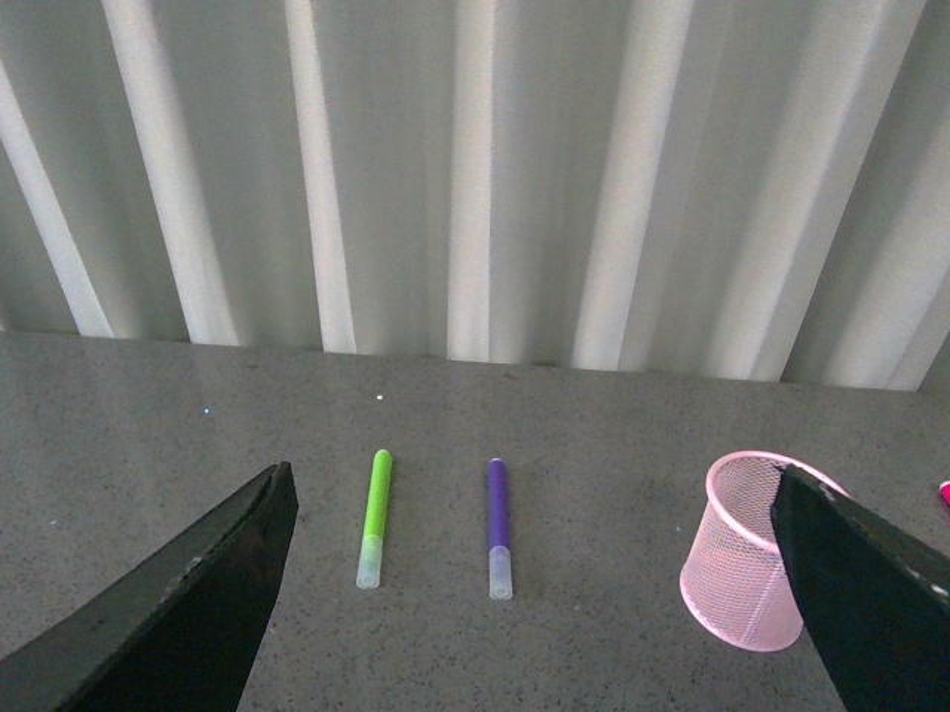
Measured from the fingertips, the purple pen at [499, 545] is 35.5 cm away.
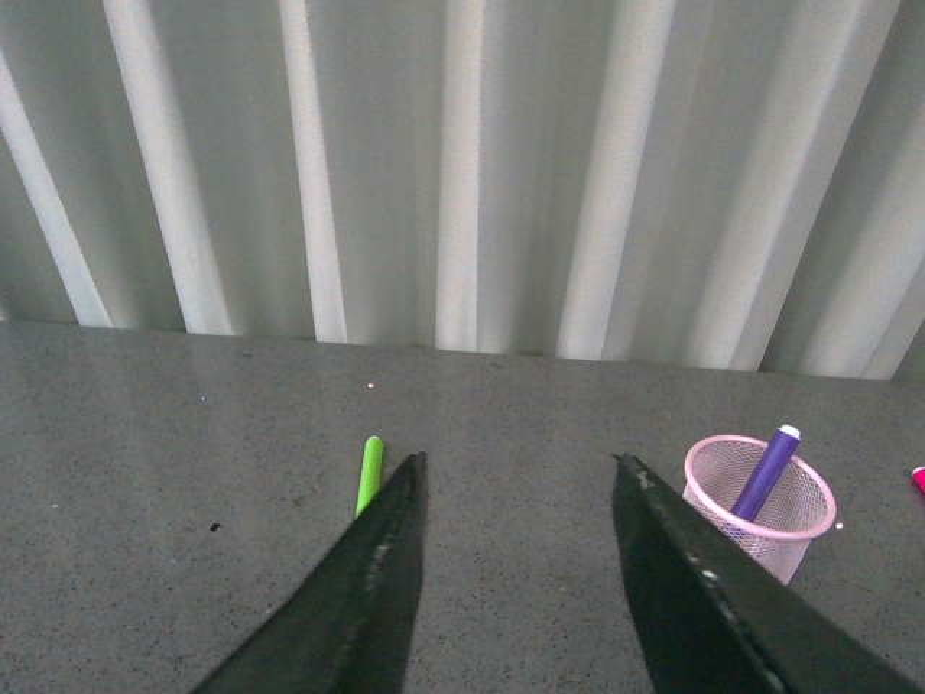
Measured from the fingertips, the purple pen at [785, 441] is 34.4 cm away.
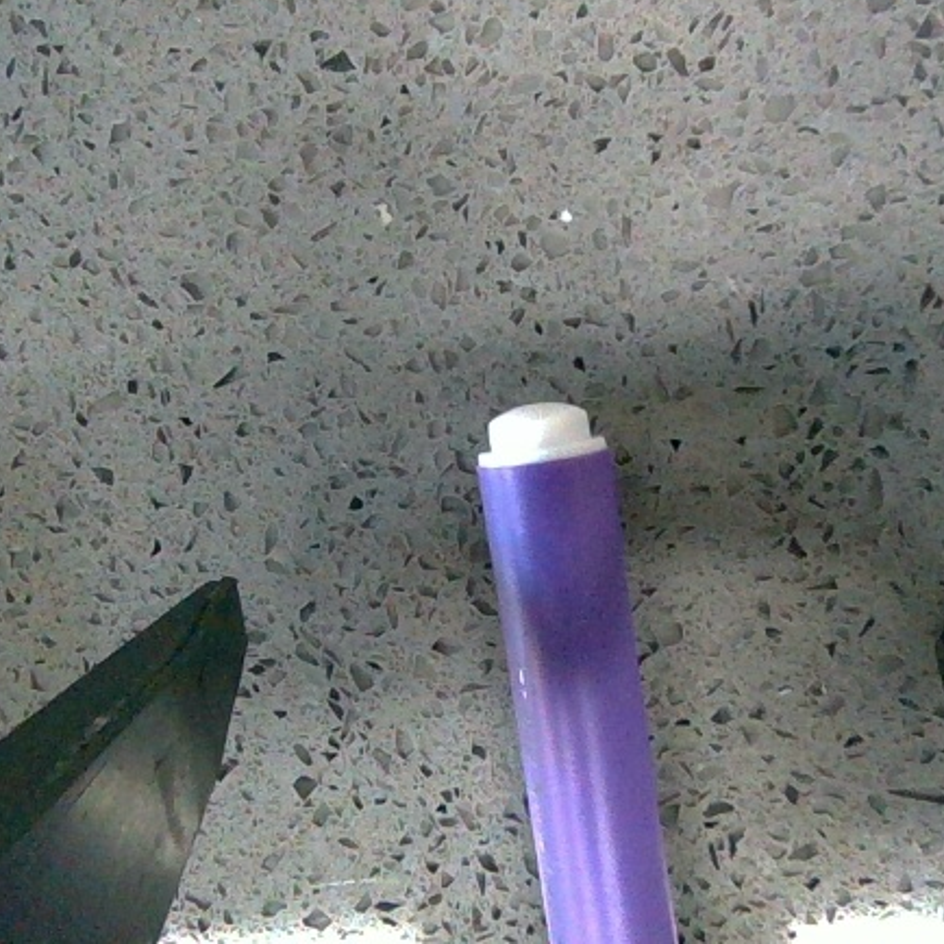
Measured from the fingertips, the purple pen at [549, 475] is 1.8 cm away.
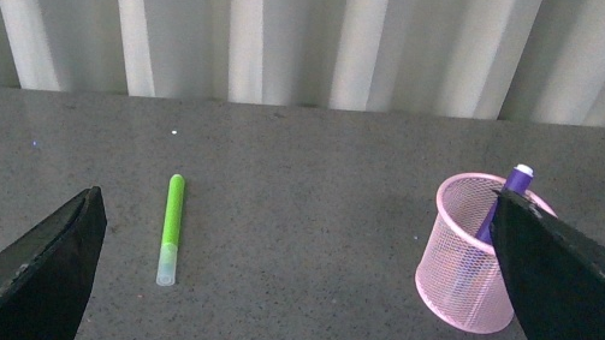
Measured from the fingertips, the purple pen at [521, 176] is 34.5 cm away.
